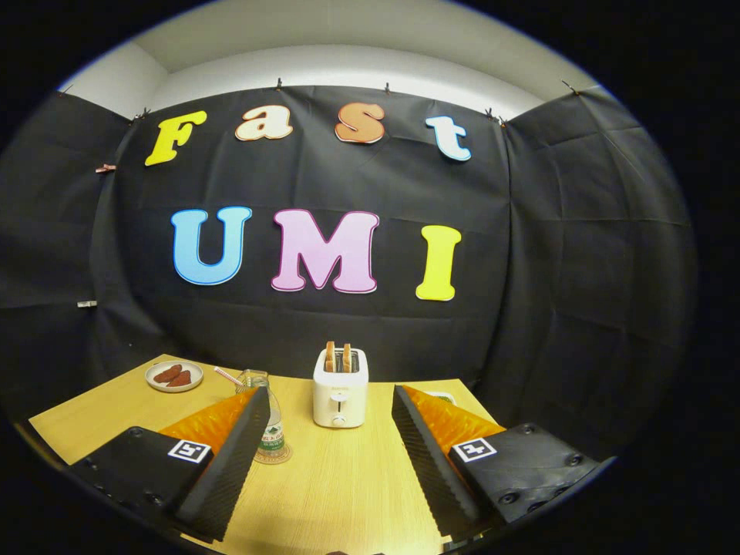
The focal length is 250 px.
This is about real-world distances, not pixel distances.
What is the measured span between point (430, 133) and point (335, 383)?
40.37 inches

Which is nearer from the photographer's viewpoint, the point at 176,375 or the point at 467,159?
the point at 176,375

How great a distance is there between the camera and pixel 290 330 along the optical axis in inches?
30.40

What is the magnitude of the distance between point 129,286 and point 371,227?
3.305ft

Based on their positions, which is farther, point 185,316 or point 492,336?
point 492,336

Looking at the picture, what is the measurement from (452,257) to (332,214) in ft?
1.444

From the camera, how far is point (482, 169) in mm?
875

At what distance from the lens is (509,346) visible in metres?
0.866

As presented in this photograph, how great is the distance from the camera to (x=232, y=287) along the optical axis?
74.1 centimetres

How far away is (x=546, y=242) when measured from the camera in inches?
31.18

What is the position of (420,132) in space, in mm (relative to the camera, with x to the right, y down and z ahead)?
(222, -654, 827)

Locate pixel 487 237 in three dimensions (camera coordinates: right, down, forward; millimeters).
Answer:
(451, -174, 879)

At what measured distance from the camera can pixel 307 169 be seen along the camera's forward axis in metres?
0.764

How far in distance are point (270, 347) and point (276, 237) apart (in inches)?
16.43

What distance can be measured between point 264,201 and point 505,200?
925 millimetres

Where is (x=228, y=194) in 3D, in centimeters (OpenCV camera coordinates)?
(-47.2, -33.6, 72.5)

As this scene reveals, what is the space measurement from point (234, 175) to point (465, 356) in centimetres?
113.4

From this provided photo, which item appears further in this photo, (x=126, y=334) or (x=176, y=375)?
(x=126, y=334)

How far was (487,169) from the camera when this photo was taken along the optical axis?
2.886 ft

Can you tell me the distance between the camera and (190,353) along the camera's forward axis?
73.6cm

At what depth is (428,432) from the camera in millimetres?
88
